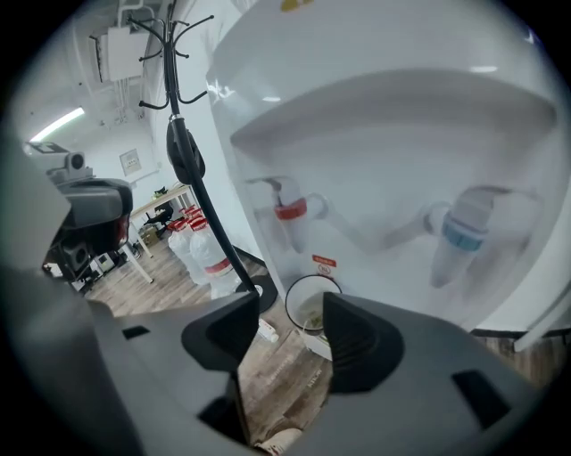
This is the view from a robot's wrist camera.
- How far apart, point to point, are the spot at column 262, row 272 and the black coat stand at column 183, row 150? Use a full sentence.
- The actual distance between the spot at column 262, row 272 and the black coat stand at column 183, row 150 is close to 86.9 centimetres.
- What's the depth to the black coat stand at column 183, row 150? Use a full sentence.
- From the viewpoint of this photo, the black coat stand at column 183, row 150 is 40.7 centimetres away.
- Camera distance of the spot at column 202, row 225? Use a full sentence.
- The range from the camera to the spot at column 202, row 225 is 73.5 centimetres.
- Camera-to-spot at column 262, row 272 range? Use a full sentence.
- The depth at the spot at column 262, row 272 is 95.4 centimetres.
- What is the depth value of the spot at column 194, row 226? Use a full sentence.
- From the lens, the spot at column 194, row 226 is about 71.5 centimetres away.
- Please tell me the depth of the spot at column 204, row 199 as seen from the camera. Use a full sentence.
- The spot at column 204, row 199 appears at a camera distance of 49.8 centimetres.
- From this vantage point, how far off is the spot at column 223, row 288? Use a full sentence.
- The distance from the camera to the spot at column 223, row 288 is 82.4 centimetres.
